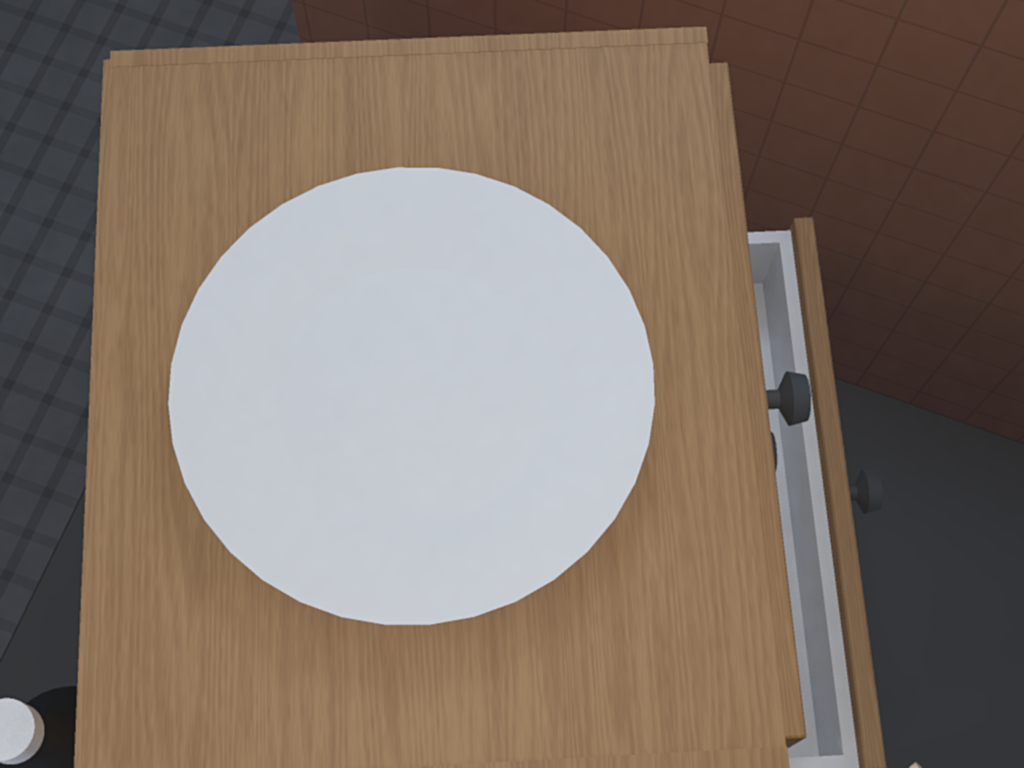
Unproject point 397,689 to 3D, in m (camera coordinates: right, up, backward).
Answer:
(-0.050, -0.134, -0.663)

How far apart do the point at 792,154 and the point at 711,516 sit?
51.2 centimetres

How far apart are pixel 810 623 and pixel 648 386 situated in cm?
31.1

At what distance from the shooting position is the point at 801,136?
43.46 inches

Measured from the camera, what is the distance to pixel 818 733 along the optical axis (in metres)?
0.931

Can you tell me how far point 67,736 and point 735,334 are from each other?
40.8cm

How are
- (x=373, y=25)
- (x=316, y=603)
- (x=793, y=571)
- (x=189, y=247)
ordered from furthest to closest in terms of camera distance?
(x=373, y=25) → (x=793, y=571) → (x=189, y=247) → (x=316, y=603)

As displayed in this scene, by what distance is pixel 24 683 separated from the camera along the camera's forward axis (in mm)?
1048

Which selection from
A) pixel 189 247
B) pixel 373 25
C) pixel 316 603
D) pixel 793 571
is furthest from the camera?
pixel 373 25

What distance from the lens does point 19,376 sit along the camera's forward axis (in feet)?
5.796

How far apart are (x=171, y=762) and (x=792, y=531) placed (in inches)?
18.44

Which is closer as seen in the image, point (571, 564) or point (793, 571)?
point (571, 564)

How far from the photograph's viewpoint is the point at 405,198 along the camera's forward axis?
0.728m

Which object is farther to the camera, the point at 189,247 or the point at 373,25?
the point at 373,25

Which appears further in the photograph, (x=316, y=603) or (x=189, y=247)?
(x=189, y=247)

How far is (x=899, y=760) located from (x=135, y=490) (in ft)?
1.954

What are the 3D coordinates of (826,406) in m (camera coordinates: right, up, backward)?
(0.192, -0.014, -0.923)

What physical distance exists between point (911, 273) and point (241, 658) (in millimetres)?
747

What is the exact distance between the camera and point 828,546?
2.983 ft

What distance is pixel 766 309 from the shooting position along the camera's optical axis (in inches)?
40.51

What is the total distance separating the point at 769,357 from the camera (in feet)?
3.347

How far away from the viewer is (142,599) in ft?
2.214

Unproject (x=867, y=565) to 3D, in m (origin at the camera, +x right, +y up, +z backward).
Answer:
(0.254, -0.130, -1.083)
